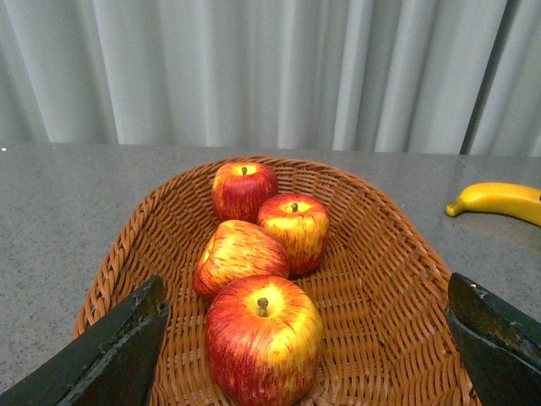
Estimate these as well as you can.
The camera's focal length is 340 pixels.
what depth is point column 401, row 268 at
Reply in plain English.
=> I'd say 26.8 centimetres.
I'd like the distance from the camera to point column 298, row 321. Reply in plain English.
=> The camera is 18.6 centimetres from point column 298, row 321.
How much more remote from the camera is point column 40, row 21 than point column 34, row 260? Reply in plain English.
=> 20.1 centimetres.
